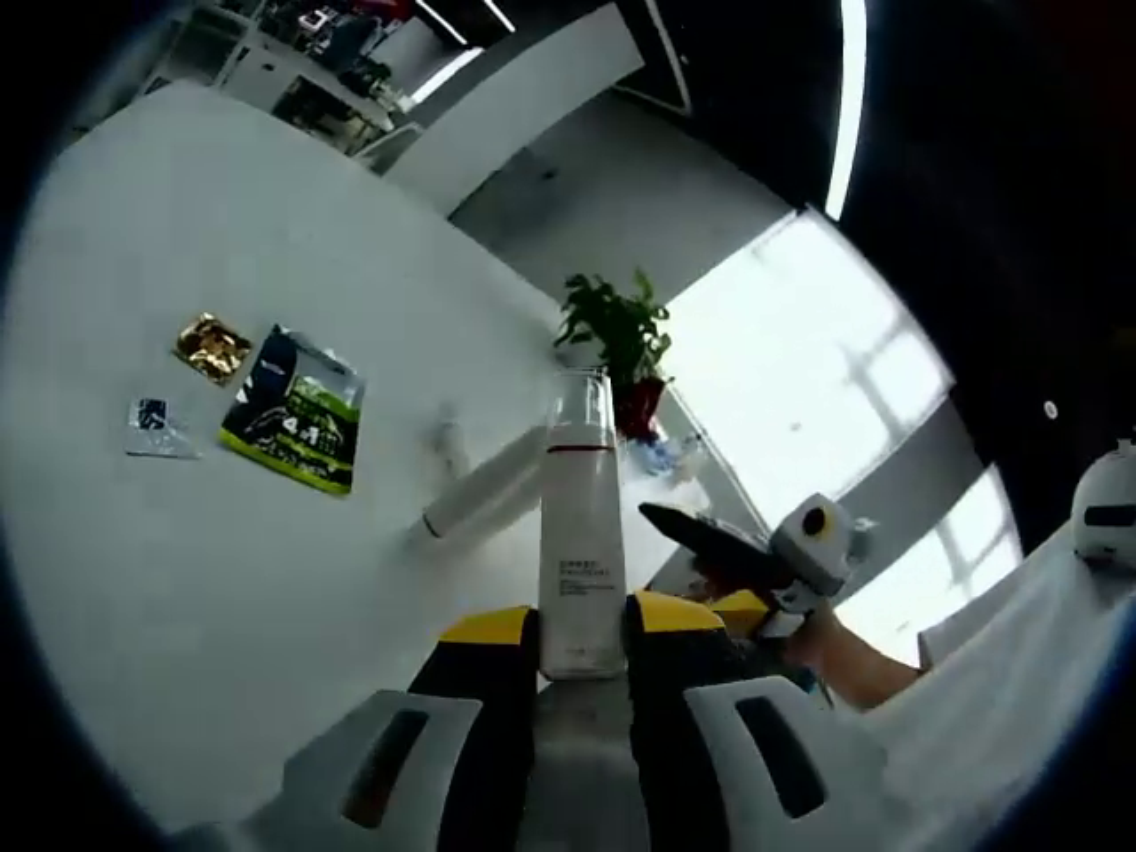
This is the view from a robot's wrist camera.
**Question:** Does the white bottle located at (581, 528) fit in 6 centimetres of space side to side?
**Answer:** Yes

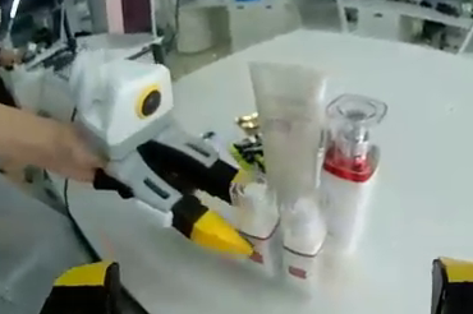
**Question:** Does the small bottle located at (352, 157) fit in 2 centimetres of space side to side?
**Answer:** No

